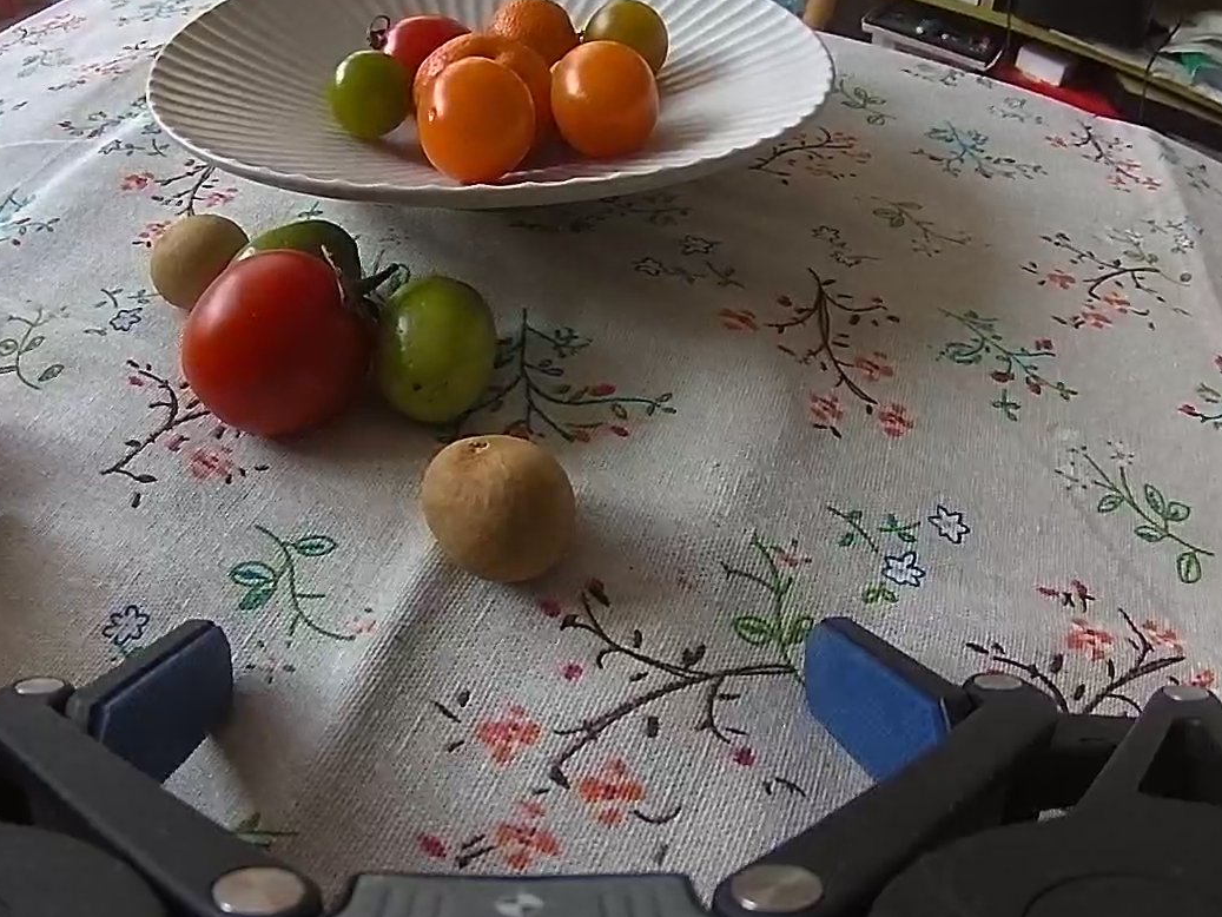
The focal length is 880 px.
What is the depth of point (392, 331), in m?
0.18
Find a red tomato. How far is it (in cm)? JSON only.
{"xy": [276, 356], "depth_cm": 17.2}
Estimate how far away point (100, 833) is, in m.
0.06
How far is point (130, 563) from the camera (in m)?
0.17
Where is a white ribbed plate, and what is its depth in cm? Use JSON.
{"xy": [237, 84], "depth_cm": 25.8}
